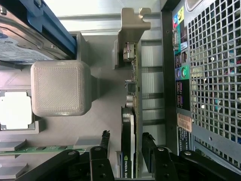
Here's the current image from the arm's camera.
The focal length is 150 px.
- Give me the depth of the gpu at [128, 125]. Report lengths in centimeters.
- 14.2cm
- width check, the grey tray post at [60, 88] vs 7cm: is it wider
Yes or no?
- no
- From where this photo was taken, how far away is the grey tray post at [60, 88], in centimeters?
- 7.3cm
